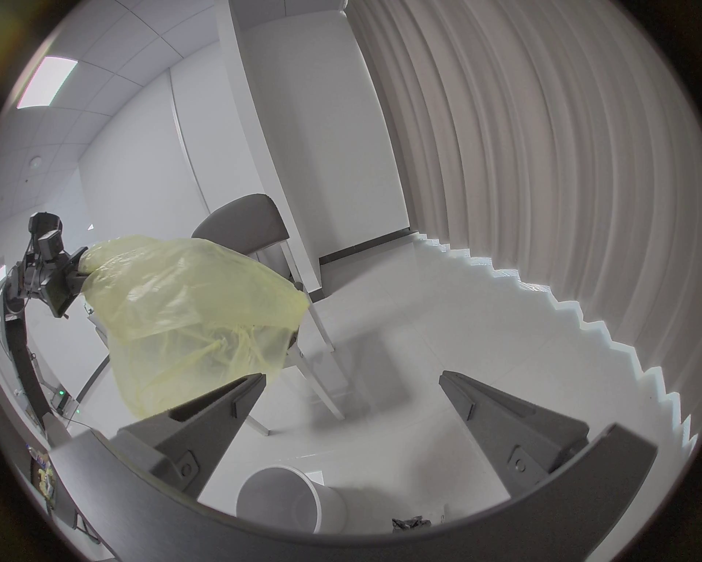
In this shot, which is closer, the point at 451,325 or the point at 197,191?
the point at 451,325

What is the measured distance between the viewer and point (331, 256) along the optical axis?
81.35 inches

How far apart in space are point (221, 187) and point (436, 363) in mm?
2256

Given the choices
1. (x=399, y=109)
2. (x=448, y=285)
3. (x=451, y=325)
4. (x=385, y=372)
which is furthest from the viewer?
(x=399, y=109)

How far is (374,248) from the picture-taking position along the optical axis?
6.734ft

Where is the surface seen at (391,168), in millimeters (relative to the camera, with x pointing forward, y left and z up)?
(1798, -433, 1191)

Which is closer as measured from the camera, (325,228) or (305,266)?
(305,266)

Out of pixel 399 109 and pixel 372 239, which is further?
pixel 372 239

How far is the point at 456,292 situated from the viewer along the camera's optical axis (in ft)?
3.363

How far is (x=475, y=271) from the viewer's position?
3.739 feet

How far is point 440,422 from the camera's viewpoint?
49.2cm

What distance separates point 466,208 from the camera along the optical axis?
1.183m

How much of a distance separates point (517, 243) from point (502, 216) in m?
0.176

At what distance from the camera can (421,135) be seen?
1.203 meters

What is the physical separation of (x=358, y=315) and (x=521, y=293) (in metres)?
0.960

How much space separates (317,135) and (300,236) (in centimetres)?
113.5

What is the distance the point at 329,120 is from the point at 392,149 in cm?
70.9

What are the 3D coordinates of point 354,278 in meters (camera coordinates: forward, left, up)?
(1.579, -0.032, 0.022)

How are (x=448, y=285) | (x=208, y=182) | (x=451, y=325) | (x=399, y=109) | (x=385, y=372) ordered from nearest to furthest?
1. (x=385, y=372)
2. (x=451, y=325)
3. (x=448, y=285)
4. (x=399, y=109)
5. (x=208, y=182)

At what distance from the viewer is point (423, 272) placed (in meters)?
1.339

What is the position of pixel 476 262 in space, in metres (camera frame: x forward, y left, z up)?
(1.240, -0.926, 0.144)

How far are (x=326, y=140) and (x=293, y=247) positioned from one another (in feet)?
3.899

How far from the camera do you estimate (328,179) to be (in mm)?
1733
